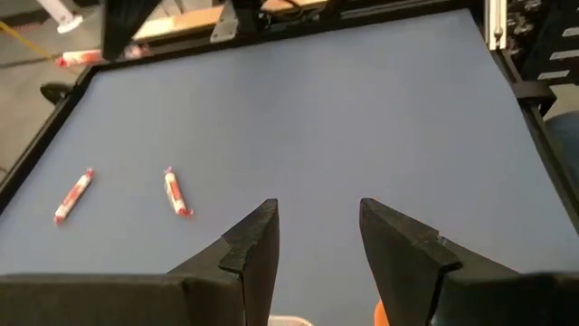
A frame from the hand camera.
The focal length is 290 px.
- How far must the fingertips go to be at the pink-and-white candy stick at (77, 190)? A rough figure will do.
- 0.45 m
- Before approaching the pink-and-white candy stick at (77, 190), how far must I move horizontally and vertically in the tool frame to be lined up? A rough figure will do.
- 0.32 m to the left and 0.12 m down
